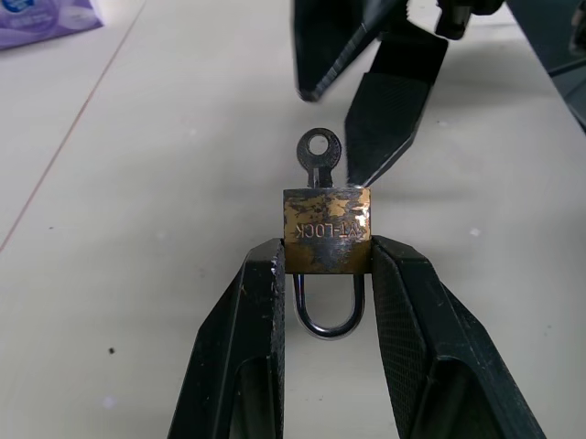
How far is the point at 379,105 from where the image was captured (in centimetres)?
12.2

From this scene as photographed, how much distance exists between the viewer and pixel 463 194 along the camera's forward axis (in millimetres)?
215

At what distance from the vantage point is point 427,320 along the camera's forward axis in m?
0.063

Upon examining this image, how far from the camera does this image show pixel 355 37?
91 millimetres

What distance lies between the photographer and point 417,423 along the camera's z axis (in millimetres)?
66

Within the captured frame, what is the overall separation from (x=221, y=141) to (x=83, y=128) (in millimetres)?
115

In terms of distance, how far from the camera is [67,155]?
25.9 centimetres

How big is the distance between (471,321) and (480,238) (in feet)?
0.499

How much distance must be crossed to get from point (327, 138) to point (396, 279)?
1.99 inches

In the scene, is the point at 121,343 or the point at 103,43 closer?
the point at 121,343

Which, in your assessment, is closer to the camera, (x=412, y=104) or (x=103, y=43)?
(x=412, y=104)

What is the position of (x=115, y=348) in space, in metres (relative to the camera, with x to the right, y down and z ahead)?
(-0.086, 0.062, 0.174)

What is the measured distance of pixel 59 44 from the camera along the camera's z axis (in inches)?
13.83

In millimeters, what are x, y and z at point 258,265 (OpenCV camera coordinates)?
(-7, 10, 78)

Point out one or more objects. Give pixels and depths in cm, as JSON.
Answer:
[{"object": "small scuffed golden-brass padlock", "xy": [326, 231], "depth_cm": 9.6}]

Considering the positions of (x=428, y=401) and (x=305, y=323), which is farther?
(x=305, y=323)

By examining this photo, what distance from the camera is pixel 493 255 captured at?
192 mm

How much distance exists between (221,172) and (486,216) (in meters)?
0.162
